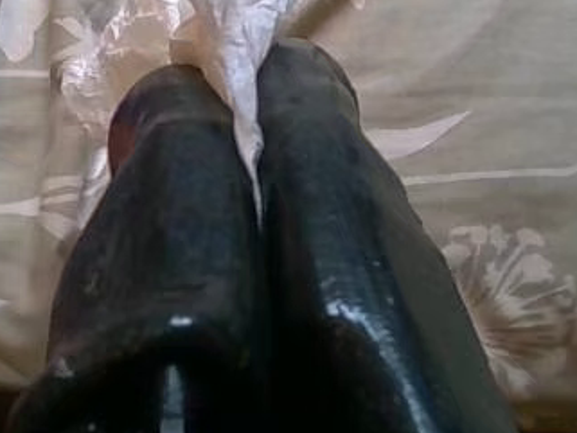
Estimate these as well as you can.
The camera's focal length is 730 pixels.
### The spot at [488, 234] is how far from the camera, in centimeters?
25.8 cm.

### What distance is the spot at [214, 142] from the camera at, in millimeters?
65 mm.

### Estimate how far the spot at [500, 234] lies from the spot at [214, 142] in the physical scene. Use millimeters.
210 mm.

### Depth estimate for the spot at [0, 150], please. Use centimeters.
22.8 cm.

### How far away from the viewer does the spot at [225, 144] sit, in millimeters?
65 mm.

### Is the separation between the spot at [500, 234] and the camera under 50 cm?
Yes.

